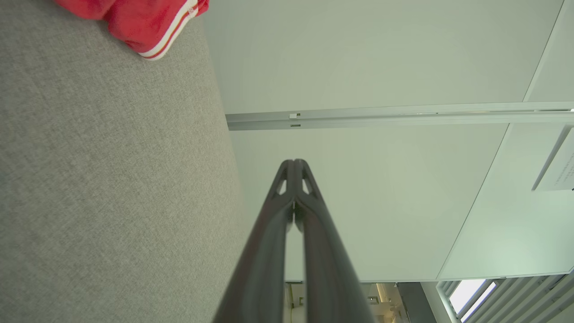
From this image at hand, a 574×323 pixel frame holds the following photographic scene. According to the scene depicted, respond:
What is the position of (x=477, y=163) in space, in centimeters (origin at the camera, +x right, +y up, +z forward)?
(63.8, -2.5, 71.5)

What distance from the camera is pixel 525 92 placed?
57.4 cm

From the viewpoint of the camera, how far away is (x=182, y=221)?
239 millimetres

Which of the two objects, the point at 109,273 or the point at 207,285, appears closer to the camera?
the point at 109,273

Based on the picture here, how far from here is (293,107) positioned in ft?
2.222

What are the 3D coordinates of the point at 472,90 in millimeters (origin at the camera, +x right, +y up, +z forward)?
(512, 179, 587)

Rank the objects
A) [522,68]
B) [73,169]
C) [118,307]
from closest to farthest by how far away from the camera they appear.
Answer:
[73,169]
[118,307]
[522,68]

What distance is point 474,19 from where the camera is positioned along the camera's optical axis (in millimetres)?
491

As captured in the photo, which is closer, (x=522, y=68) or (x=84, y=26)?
(x=84, y=26)

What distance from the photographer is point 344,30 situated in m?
0.532

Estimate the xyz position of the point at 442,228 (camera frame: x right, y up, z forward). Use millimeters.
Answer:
(635, -295, 876)

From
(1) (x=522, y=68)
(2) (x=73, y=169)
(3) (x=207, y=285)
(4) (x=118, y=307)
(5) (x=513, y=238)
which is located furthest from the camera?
(5) (x=513, y=238)

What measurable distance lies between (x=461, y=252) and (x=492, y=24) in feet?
2.988

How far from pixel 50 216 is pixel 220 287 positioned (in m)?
0.275

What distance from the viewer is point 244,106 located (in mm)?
691

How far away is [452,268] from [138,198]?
130.9cm

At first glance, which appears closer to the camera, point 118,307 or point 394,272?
point 118,307

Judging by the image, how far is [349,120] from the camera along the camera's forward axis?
674 millimetres

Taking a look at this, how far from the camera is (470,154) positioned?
0.700 m

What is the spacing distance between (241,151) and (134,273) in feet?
2.013

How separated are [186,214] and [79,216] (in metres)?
0.120

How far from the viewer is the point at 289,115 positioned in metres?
0.696

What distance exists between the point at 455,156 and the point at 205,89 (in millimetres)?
786
